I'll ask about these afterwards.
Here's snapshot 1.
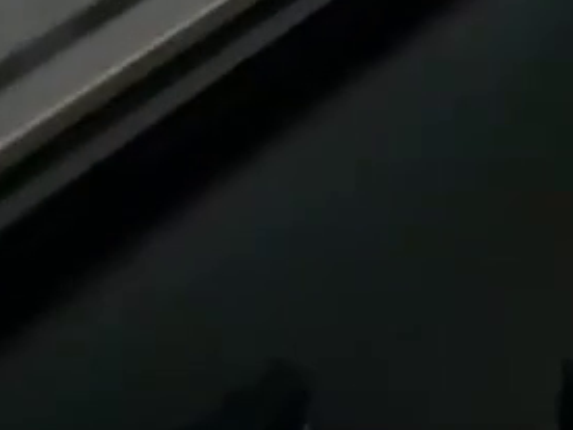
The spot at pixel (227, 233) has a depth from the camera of 161 mm.
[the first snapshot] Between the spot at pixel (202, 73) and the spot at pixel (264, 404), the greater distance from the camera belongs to the spot at pixel (202, 73).
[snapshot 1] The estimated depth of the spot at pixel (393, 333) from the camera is 142 mm.
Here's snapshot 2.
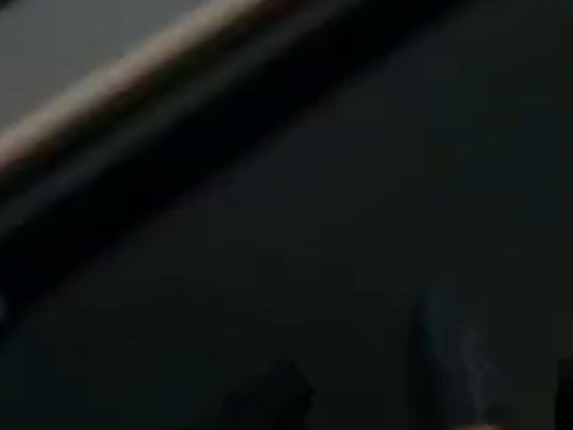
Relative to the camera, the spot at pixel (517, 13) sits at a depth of 198 mm.
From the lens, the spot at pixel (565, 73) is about 187 mm away.
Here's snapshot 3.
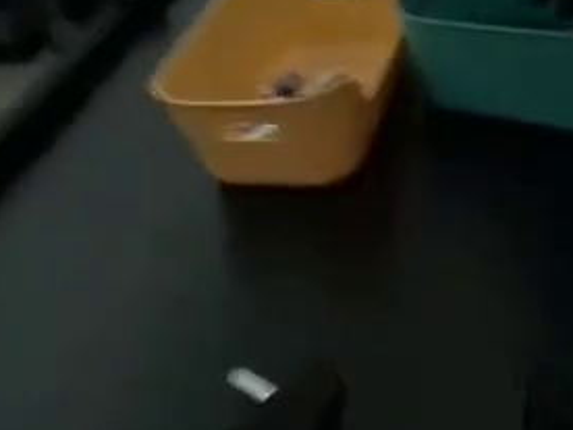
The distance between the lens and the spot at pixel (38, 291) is 350 mm.
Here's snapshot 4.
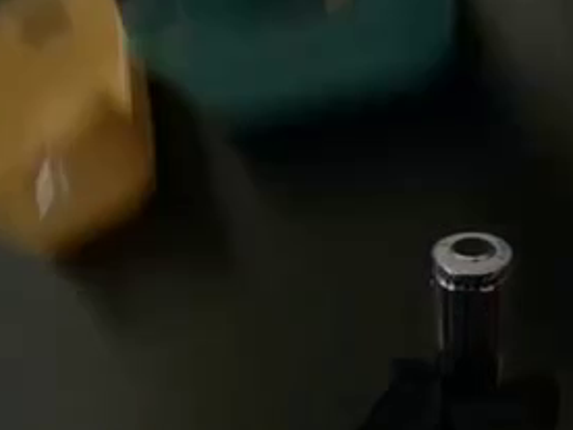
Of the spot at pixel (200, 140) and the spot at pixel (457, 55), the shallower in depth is the spot at pixel (457, 55).
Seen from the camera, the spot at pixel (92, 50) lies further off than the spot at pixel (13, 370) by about 68 mm.
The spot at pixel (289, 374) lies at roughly 258 mm from the camera.
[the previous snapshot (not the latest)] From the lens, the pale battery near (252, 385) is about 262 mm away.
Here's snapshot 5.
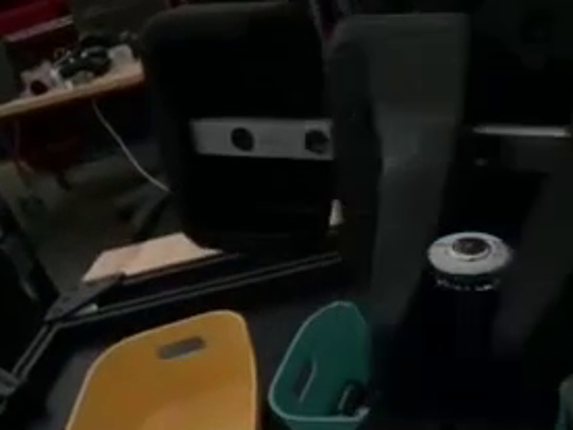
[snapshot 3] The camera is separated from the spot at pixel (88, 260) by 358 mm.
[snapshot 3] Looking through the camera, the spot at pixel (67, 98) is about 490 mm away.
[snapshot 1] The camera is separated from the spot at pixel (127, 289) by 156 mm.
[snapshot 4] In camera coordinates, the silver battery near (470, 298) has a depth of 88 mm.
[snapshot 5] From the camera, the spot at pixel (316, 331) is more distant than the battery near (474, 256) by 313 mm.
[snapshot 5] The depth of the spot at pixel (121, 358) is 454 mm.
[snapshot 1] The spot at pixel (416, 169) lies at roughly 164 mm from the camera.
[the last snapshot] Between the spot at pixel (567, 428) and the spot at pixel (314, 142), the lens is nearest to the spot at pixel (314, 142).
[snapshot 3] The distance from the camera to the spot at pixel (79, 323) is 325 mm.
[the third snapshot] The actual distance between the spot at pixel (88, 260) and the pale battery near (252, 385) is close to 137 mm.
